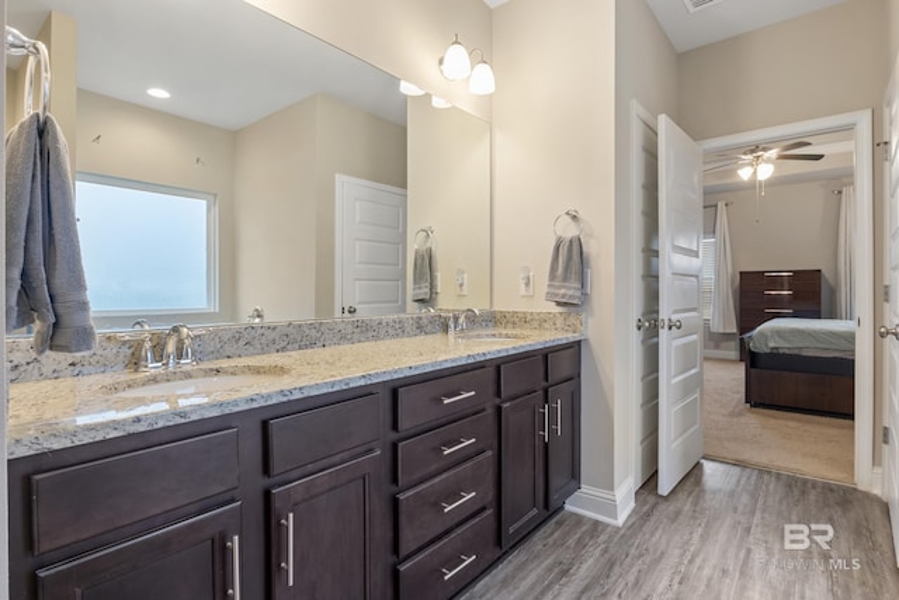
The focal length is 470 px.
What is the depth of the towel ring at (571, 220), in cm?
236.9
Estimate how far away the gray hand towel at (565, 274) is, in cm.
230.7
